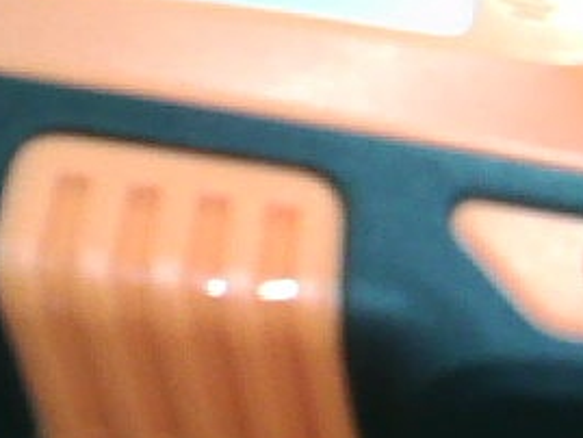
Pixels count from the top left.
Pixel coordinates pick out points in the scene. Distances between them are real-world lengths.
pixel <96, 194> / pixel <415, 72> distance	2.3 centimeters
distance camera to pixel <321, 204>	6.3 centimeters
pixel <343, 391> distance from lens	6.2 centimeters
pixel <415, 72> depth from viewpoint	7.2 centimeters
